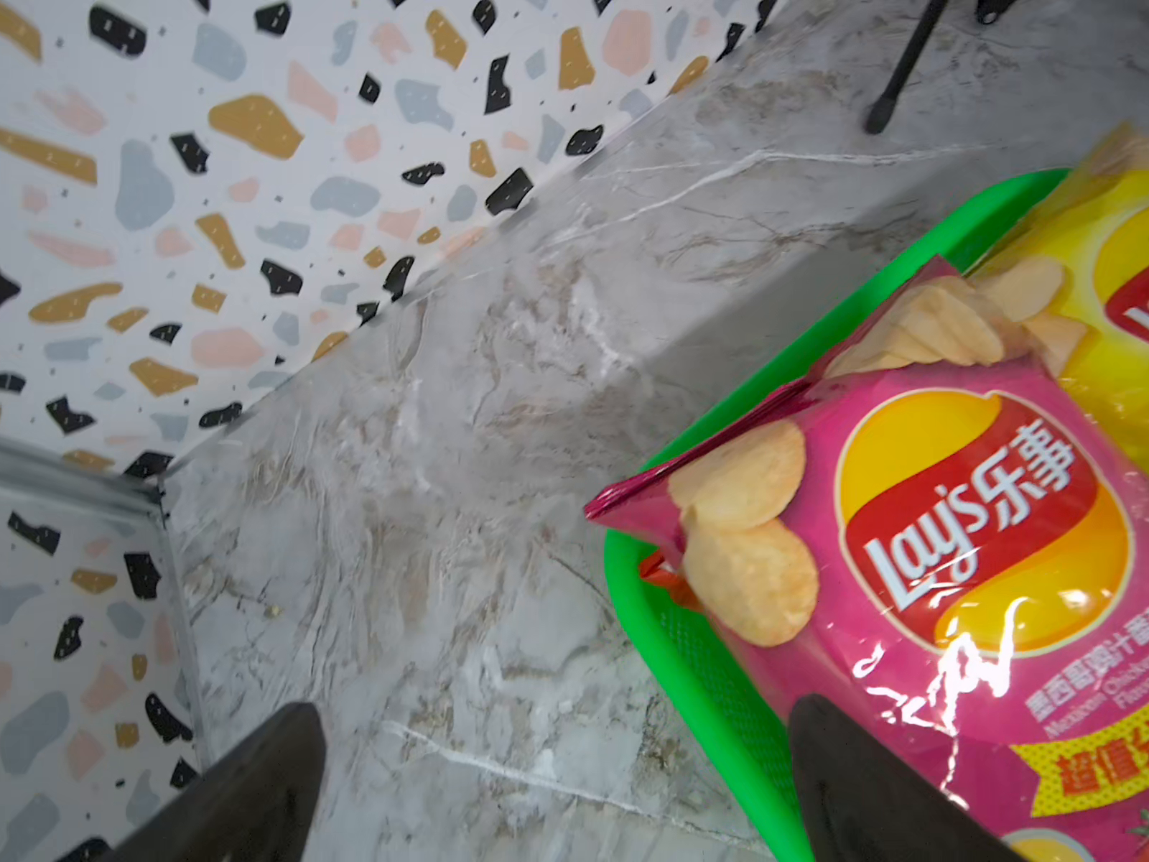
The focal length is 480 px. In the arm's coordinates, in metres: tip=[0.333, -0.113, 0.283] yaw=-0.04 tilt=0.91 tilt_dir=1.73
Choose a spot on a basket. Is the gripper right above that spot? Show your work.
Basket: at (737, 728)
Spot straight below the gripper: (648, 687)
Gap right in the image ~ 0.050 m
Gap up in the image ~ -0.016 m
Image right, in the arm's axes = (cos(yaw), sin(yaw)) = (cos(-0.04), sin(-0.04)) = (0.999, -0.040)
Image up, in the arm's axes = (-sin(yaw), cos(yaw)) = (0.040, 0.999)
Move = gap right * image right + gap up * image up = 0.050 * (0.999, -0.040) + (-0.016) * (0.040, 0.999) = (0.049, -0.018) m
Goal = tip + move = (0.333, -0.113) + (0.049, -0.018) = (0.382, -0.131) m
Distance to move = sqrt(0.049**2 + (-0.018)**2) = 0.052 m
Lined up (within 0.02 m)? 0.052 >= 0.02, so no
